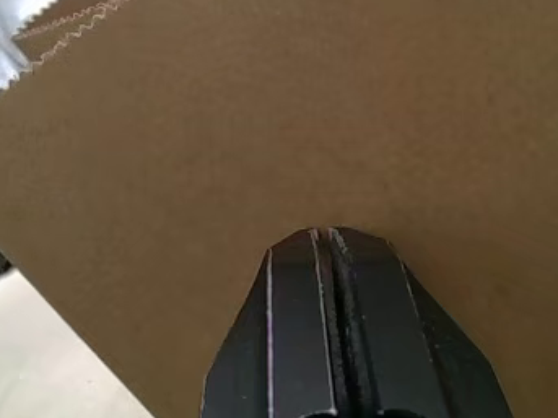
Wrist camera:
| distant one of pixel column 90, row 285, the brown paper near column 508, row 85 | Pixel column 90, row 285. |
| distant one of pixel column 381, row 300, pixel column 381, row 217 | Pixel column 381, row 217. |
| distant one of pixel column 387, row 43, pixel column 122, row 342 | Pixel column 122, row 342. |
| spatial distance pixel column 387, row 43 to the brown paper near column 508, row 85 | 17 mm. |
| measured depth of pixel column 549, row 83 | 85 mm. |
